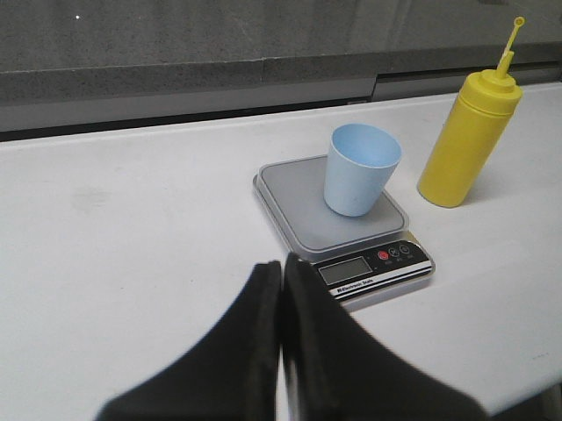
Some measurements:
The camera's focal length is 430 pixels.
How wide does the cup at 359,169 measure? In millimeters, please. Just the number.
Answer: 66
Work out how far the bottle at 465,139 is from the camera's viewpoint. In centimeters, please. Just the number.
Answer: 50.5
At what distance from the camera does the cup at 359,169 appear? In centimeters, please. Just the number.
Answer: 42.0
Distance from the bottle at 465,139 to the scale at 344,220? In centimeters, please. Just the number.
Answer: 17.4
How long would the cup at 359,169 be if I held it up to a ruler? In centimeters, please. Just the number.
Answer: 10.2
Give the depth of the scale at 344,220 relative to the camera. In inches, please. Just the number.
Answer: 18.8
